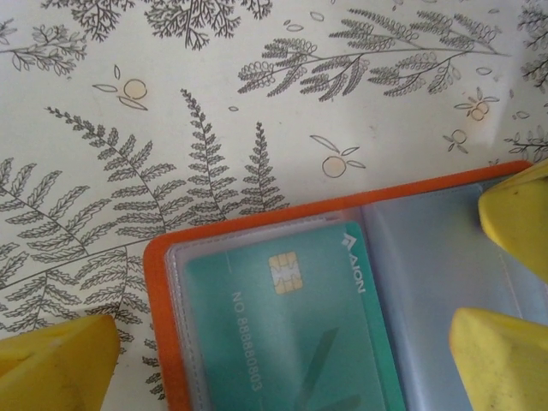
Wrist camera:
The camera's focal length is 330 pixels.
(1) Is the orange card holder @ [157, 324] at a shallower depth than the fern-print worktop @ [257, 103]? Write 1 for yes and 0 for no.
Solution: 1
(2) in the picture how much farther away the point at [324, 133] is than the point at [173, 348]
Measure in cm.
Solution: 2.6 centimeters.
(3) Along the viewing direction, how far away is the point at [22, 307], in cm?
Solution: 10.1 centimeters.
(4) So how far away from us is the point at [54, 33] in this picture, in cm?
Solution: 11.1 centimeters.
